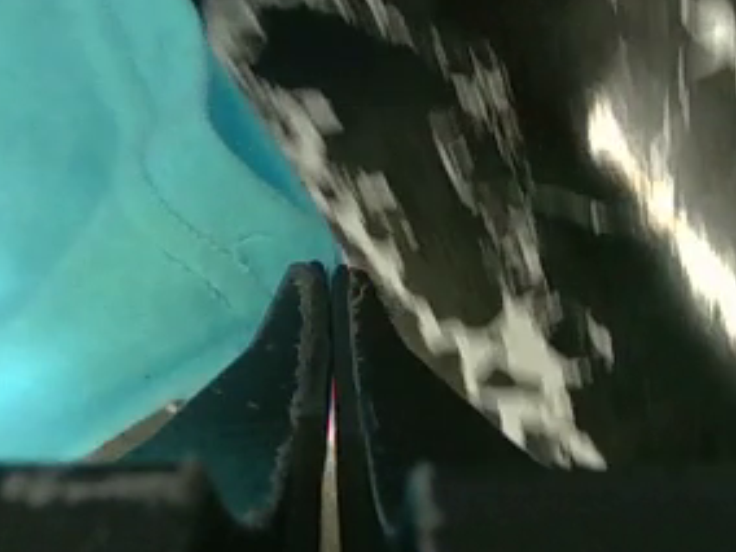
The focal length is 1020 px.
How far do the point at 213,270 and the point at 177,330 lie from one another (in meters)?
0.02

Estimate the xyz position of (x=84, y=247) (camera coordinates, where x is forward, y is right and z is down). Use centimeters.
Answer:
(25.5, -7.1, -0.7)

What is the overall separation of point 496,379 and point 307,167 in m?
0.08

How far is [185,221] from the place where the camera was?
25.0 centimetres

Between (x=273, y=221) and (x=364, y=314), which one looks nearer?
(x=364, y=314)

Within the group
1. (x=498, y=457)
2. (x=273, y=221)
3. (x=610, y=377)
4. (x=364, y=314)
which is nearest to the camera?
(x=498, y=457)

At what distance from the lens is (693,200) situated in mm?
254

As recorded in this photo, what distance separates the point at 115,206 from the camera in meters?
0.25

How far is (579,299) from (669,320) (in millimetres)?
23

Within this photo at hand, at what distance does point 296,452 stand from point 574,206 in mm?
185

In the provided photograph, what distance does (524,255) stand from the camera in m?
0.27

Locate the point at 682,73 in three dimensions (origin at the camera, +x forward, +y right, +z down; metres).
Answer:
(0.244, 0.077, -0.049)

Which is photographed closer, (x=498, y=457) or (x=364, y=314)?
(x=498, y=457)

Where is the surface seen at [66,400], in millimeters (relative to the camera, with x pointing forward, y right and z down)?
(275, -81, 33)

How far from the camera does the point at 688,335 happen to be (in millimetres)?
265

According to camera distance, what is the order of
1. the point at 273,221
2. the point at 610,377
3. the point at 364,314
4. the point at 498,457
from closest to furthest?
the point at 498,457 → the point at 364,314 → the point at 273,221 → the point at 610,377

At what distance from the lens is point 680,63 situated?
244 millimetres

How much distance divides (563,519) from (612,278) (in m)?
0.24

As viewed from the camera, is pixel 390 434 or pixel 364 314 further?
pixel 364 314

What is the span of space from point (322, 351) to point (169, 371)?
0.531ft

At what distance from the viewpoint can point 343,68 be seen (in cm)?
25.7

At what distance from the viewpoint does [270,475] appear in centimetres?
7.8

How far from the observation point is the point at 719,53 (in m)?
0.24
